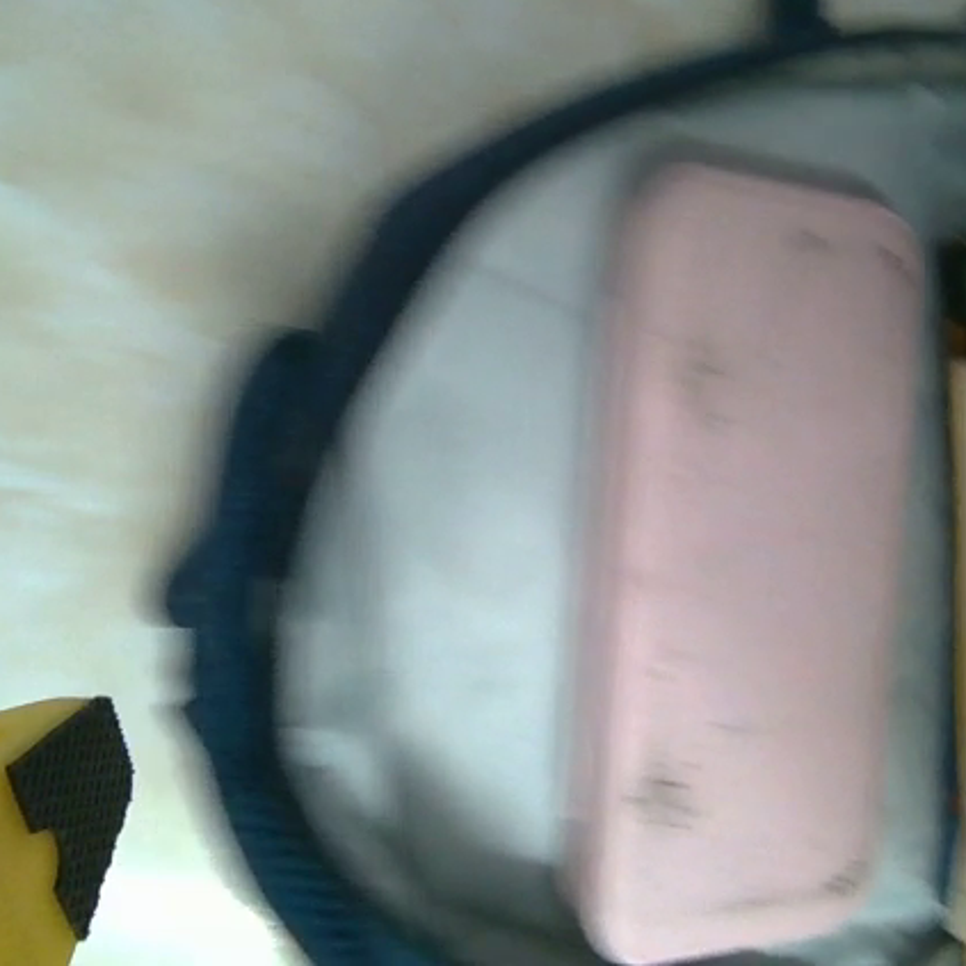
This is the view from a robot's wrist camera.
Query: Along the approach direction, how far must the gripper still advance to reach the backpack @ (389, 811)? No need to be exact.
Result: 10 centimeters
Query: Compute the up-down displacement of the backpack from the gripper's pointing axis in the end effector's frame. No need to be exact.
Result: 12 centimeters down
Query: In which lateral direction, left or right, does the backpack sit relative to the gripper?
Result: left
